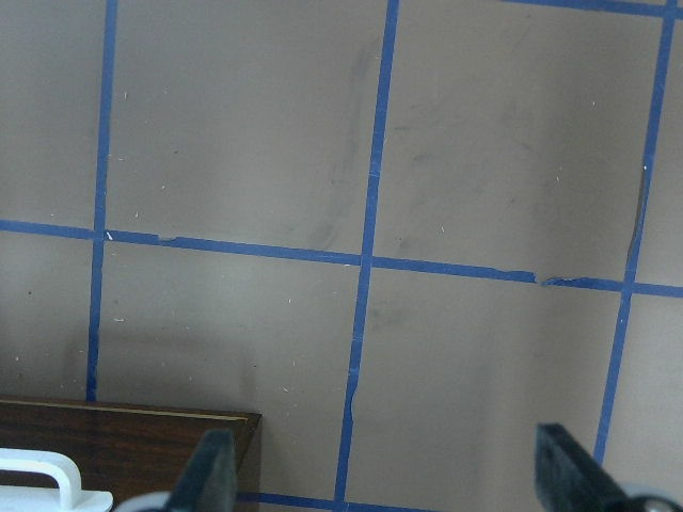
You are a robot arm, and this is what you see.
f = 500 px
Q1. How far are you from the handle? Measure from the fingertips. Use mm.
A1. 242 mm.

